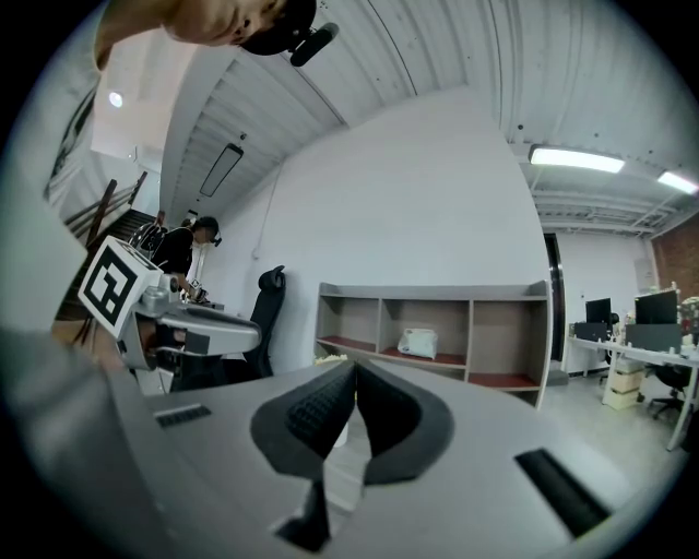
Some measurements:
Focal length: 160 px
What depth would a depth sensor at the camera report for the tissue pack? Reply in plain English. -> About 520mm.
